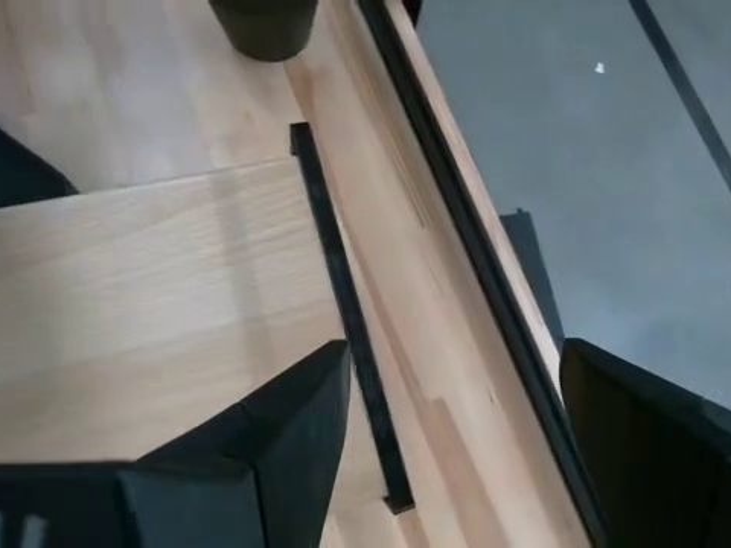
what depth is the spot at pixel [273, 87] at
(Unit: m)
0.47 metres

Estimate the real-world distance between the spot at pixel [580, 215] and the spot at pixel [340, 198]. (Unit: m)
1.21 metres

The spot at pixel [620, 210] is how far from the camera? (Unit: m)
1.47 metres

Tell me how far into the scene the spot at pixel [580, 215] sits, measured from the camera. (Unit: m)
1.45 metres

I want to know how far the spot at pixel [314, 76] is from the camera. (Unit: m)
0.48 metres

i need the depth for the spot at pixel [340, 198]
(Unit: m)
0.45 metres

how far away is the spot at pixel [413, 518] from the camera in this shot
(Unit: m)
0.39 metres

